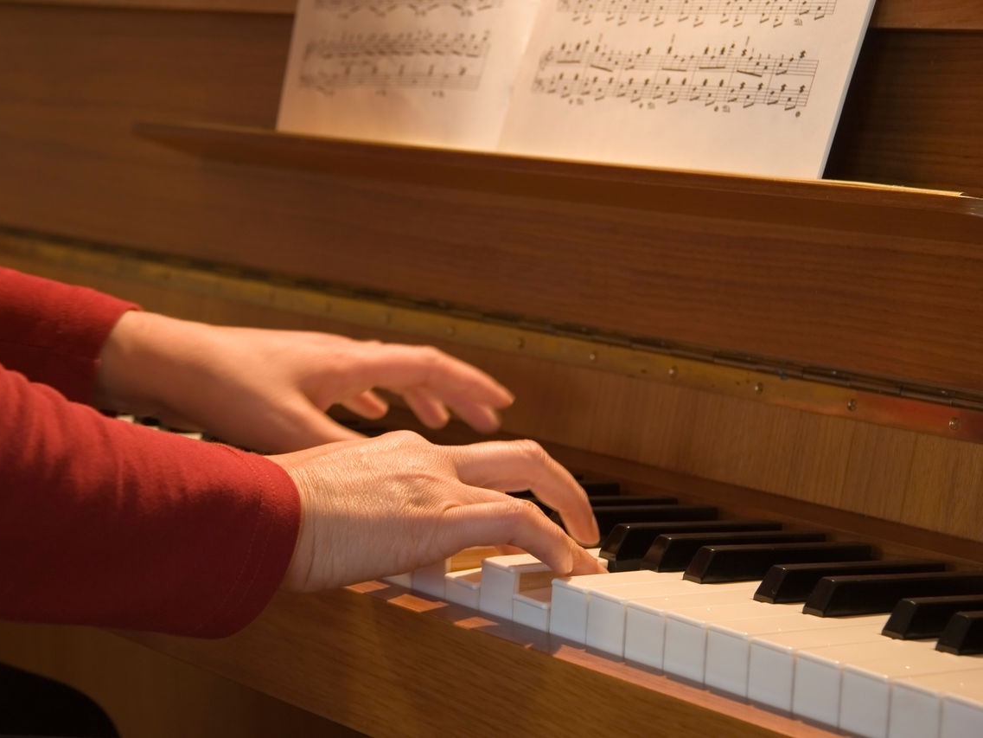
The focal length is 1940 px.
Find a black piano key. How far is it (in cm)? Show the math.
Pixel: (762, 559)
Endpoints: (683, 574), (869, 548)
Apparent size = √((869 - 683)² + (574 - 548)²) = 188 px
Physical size ≈ 7.5 cm
Distance = focal length × physical size / apparent size = 1940 × 7.5 / 188 = 77.4 cm
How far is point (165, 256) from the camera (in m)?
1.171
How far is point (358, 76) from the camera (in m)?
1.041
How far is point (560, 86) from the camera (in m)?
0.938
